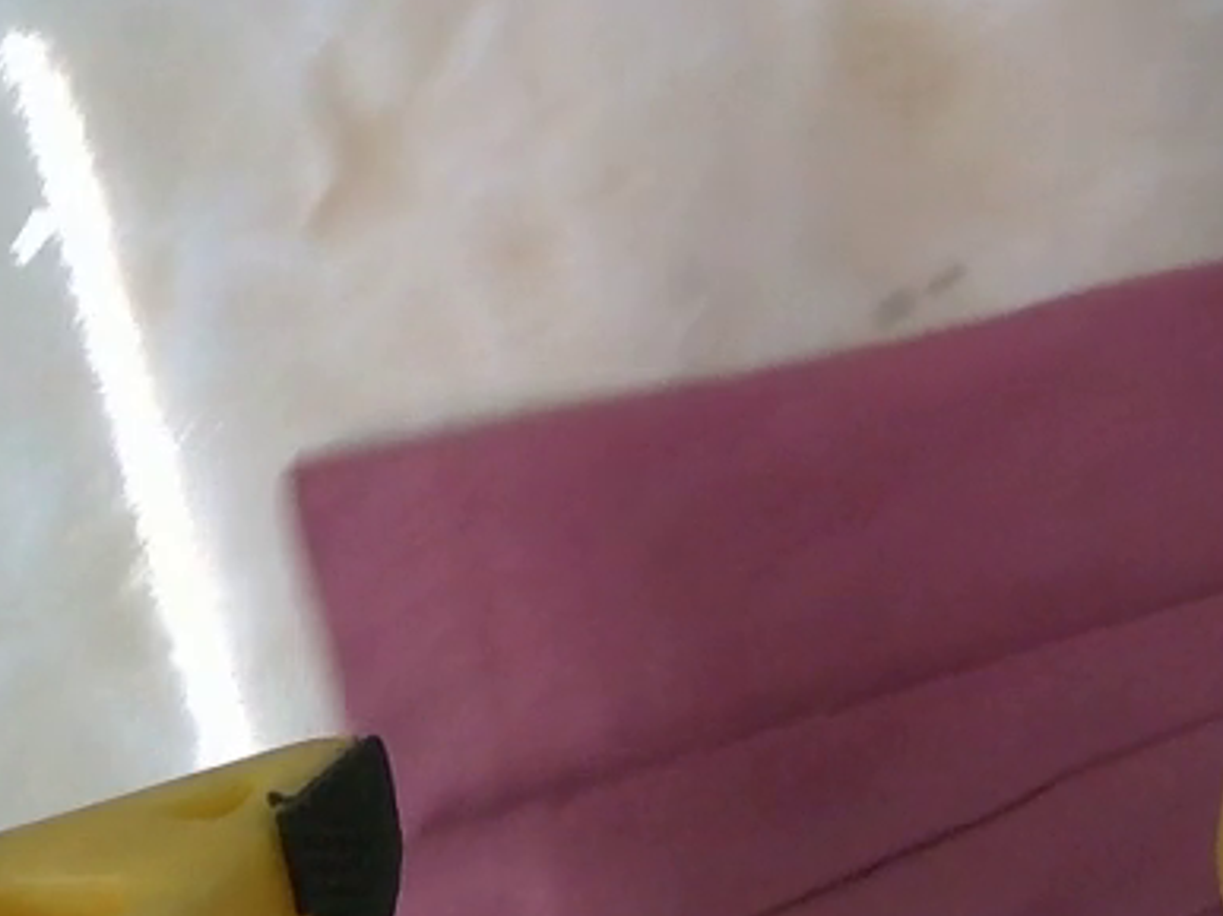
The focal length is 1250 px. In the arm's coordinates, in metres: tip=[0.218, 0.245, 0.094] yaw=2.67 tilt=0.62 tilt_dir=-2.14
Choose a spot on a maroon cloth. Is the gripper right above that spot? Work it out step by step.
Maroon cloth: at (812, 698)
Going straight down, the gripper lands at: (764, 681)
Offset right in the image ≈ 0.007 m
Offset up in the image ≈ -0.003 m
Image right, in the arm's axes = (cos(yaw), sin(yaw)) = (cos(2.67), sin(2.67)) = (-0.891, 0.454)
Image up, in the arm's axes = (-sin(yaw), cos(yaw)) = (-0.454, -0.891)
Move = offset right × image right + offset up × image up = 0.007 × (-0.891, 0.454) + (-0.003) × (-0.454, -0.891) = (-0.005, 0.006) m
Target = tip + move = (0.218, 0.245) + (-0.005, 0.006) = (0.213, 0.251) m
Distance to move = √((-0.005)² + 0.006²) = 0.008 m
Lined up (within 0.02 m)? 0.008 < 0.02, so yes
